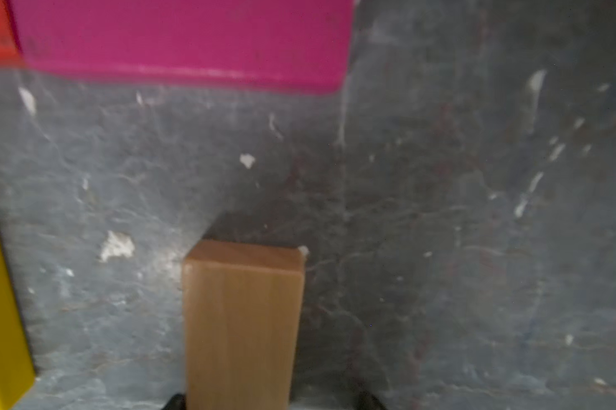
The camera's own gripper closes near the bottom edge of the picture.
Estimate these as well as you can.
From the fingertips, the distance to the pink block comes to 96 millimetres.
